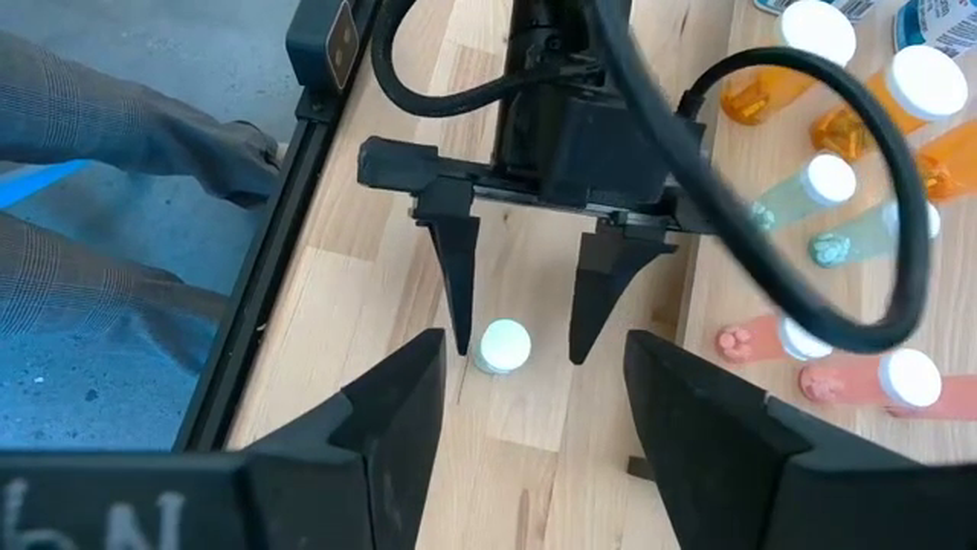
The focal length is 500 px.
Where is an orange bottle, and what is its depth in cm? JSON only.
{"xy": [948, 155], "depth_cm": 30.3}
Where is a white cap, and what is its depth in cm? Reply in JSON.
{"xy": [924, 75], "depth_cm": 27.6}
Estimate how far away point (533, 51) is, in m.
0.220
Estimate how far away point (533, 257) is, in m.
0.336
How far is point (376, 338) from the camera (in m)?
0.310
